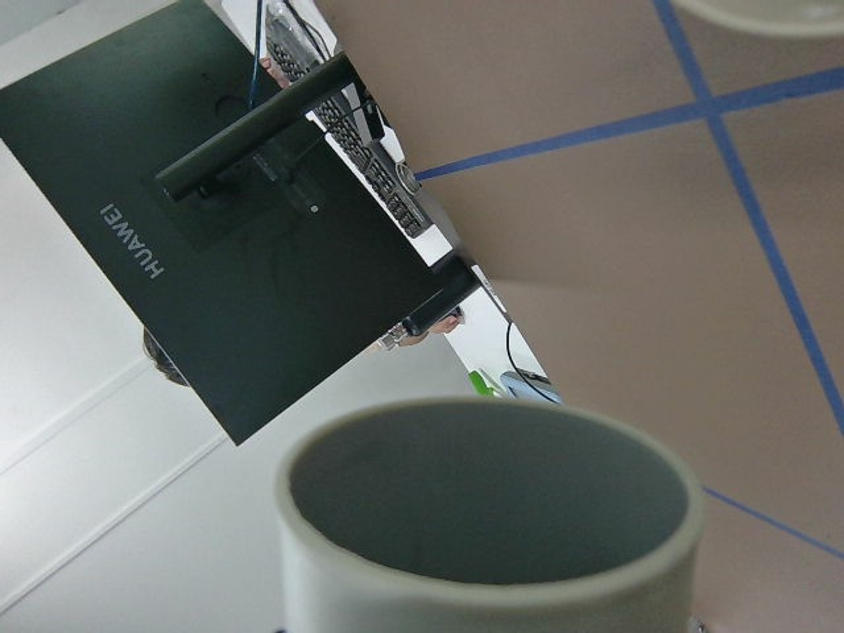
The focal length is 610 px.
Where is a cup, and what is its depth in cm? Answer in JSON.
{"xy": [482, 514], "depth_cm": 15.4}
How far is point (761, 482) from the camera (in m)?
0.529
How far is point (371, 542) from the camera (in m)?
0.148
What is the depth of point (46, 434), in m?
2.248
